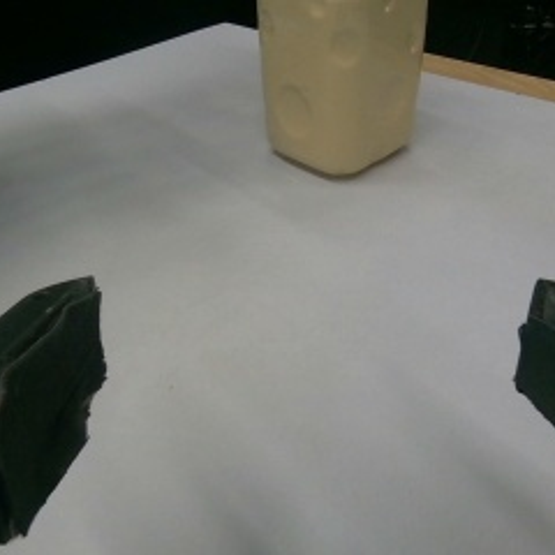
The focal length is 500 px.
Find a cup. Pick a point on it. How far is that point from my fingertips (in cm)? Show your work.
Where the fingertips would meet: at (298, 306), depth ≈ 11.2 cm
Cup: at (341, 79), depth ≈ 27.8 cm
Forward = object depth - fingertip depth = 27.8 - 11.2 = 16.6 cm
Right of the fingertips ≈ 3.7 cm
Down from the fingertips ≈ -11.6 cm
Distance = √(forward² + right² + down²) = √(16.6² + 3.7² + (-11.6)²) = 20.6 cm
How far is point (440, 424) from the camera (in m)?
0.187
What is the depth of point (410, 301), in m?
0.237
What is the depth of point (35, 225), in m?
0.318
